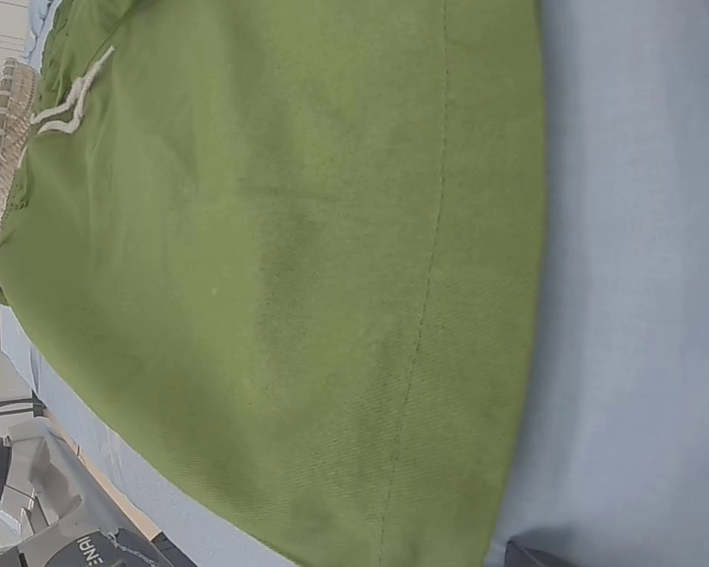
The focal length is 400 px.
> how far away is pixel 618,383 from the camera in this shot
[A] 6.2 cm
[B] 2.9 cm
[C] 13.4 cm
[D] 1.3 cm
[A]
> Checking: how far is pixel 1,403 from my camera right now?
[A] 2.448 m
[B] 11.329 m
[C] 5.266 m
[A]
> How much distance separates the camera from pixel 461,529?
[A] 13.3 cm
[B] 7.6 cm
[B]
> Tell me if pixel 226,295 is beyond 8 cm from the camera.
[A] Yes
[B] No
[A]
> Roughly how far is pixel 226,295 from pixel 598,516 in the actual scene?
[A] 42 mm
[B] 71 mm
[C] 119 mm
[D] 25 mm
[C]
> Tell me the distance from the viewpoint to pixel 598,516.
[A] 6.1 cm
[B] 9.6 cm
[A]
